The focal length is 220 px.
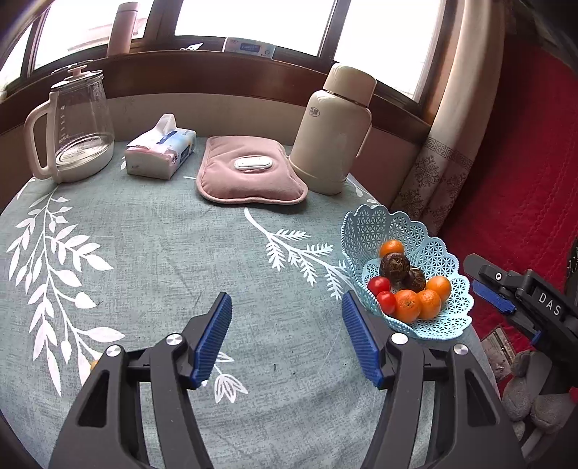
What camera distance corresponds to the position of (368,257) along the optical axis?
0.304 m

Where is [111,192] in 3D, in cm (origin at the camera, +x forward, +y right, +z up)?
(25.5, -26.7, 7.0)

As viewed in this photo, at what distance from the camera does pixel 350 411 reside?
0.146 meters

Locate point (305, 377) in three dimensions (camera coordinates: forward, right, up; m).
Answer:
(0.166, 0.017, -0.121)

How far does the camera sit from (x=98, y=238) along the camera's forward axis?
0.198 meters

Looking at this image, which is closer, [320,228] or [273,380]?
[273,380]

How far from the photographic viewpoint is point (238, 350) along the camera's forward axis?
0.170 m

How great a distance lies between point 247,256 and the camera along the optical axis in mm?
251

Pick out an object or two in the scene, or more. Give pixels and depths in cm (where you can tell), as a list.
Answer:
- glass kettle [72, 122]
- basket [365, 227]: 30.8 cm
- patterned curtain [440, 152]: 69.1 cm
- tissue pack [160, 152]: 29.0 cm
- pink tumbler [124, 26]
- small box [249, 47]

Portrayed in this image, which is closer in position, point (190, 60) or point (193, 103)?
point (190, 60)

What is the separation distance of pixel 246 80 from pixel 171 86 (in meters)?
0.190

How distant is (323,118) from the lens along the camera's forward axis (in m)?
0.335

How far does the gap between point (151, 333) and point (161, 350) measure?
12.4 centimetres

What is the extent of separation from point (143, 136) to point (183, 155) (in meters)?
0.090

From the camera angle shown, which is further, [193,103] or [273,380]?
[193,103]

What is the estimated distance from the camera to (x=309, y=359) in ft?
0.590

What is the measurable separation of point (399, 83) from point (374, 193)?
1.708ft

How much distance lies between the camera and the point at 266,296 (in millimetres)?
218
